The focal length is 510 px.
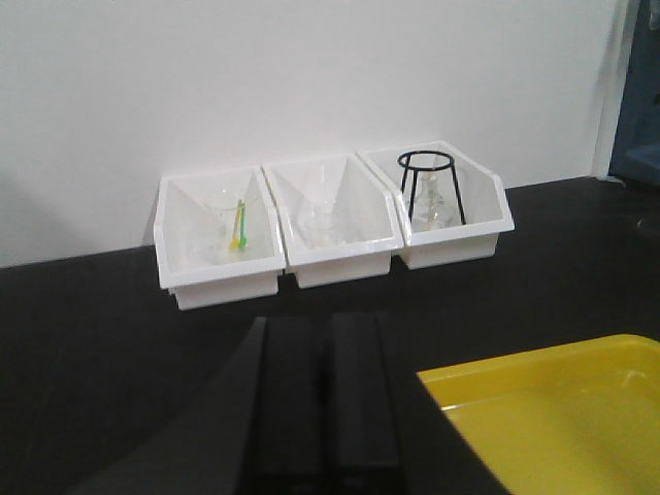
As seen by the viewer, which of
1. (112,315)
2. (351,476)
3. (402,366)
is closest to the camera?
(351,476)

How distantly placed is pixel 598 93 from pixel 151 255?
31.74 inches

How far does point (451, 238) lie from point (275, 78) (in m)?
0.35

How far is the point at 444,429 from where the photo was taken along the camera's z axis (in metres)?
0.08

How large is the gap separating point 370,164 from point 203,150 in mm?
257

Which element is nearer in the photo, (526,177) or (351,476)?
(351,476)

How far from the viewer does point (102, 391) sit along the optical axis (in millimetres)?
545

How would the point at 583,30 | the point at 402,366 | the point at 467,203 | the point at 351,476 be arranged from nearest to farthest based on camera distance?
the point at 351,476, the point at 402,366, the point at 467,203, the point at 583,30

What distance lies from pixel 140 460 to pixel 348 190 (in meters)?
0.76

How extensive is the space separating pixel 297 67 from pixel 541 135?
1.505 ft

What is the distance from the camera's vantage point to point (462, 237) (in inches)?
26.65

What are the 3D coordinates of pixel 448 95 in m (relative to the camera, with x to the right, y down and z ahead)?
(0.211, -0.213, 0.834)

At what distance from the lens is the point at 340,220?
0.83m

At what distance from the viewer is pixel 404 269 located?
712 millimetres

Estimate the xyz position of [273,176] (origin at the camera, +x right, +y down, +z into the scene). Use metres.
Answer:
(-0.068, -0.074, 0.770)

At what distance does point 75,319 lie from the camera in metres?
0.66

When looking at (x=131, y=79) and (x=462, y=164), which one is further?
(x=462, y=164)

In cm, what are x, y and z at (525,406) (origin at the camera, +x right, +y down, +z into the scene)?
(19.6, 17.1, 48.6)

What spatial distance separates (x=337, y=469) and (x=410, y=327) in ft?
1.80

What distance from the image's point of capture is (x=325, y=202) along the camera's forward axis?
2.791ft

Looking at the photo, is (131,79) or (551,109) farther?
(551,109)

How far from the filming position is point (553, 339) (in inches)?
22.45

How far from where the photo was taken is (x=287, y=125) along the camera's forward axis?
31.25 inches
